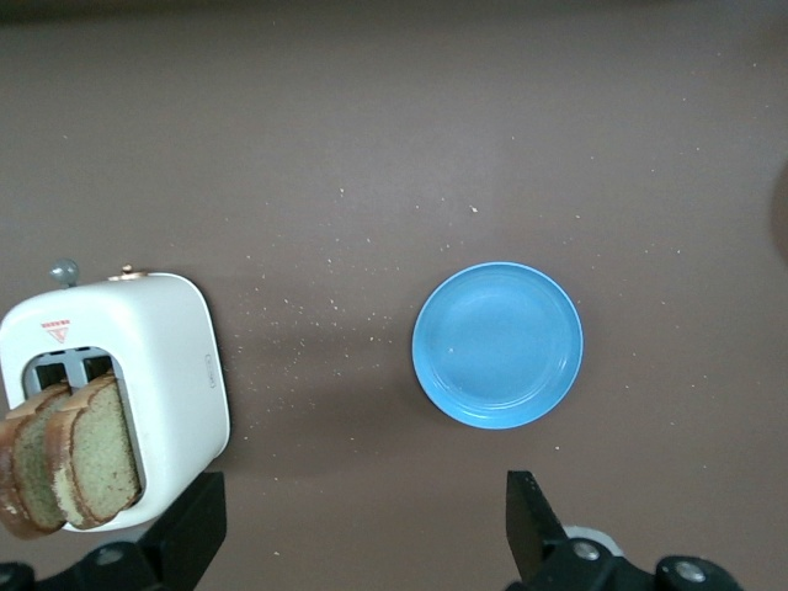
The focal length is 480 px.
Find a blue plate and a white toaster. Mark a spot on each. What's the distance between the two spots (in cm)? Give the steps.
Blue plate: pixel (498, 346), depth ≈ 56.8 cm
White toaster: pixel (161, 369), depth ≈ 43.1 cm
Offset in the image plane ≈ 33.4 cm
Depth offset = 56.8 - 43.1 = 13.7 cm
Straight-line distance = √(offset in the image plane² + depth offset²) = √(33.4² + 13.7²) = 36.1 cm
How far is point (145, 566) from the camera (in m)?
0.101
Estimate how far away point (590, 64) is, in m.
0.535
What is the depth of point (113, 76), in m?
0.532
